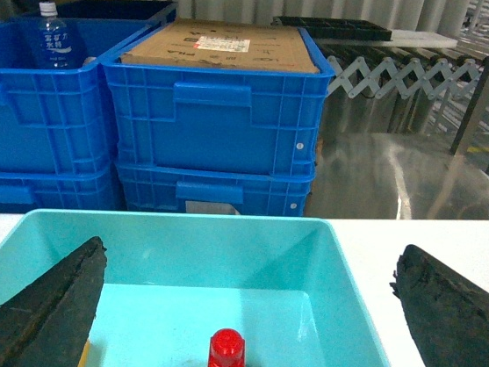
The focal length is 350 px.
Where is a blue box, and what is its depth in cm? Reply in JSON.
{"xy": [341, 256], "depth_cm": 31.5}
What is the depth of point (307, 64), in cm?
52.9
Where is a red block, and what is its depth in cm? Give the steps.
Position in the image: (226, 353)
Endpoints: (209, 351), (245, 351)
Size in the image = 245 − 209 = 36 px
Real size ≈ 2.9 cm
Distance = focal length × real size / size in the image = 350 × 2.9 / 36 = 28.2 cm
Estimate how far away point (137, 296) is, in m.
0.39
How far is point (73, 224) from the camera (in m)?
0.37
